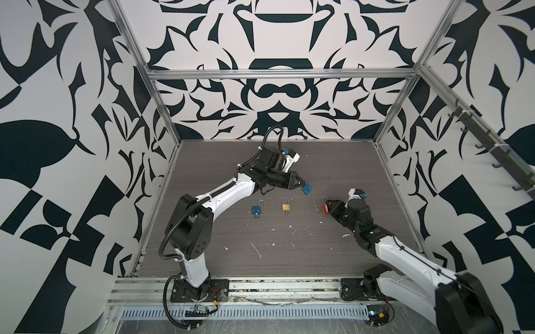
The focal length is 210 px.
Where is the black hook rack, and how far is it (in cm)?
(527, 179), 51.2 cm
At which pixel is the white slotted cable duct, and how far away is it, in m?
(247, 312), 0.716 m
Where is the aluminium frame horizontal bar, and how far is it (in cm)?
(403, 73), 96.5 cm
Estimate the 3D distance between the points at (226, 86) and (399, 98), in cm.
85.9
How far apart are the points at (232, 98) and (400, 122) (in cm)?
87.4
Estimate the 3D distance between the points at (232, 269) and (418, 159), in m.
0.93
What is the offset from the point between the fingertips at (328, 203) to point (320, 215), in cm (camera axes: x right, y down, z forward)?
-1.9, 6.8, 6.3
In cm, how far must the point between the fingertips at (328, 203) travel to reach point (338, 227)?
12.8
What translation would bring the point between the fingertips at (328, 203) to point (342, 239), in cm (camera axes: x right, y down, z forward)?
5.8, 15.2, -0.1
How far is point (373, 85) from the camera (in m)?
1.03
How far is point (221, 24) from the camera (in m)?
0.81
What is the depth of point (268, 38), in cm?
85.3
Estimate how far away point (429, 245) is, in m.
0.91
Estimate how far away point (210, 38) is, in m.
0.85
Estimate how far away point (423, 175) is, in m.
0.92
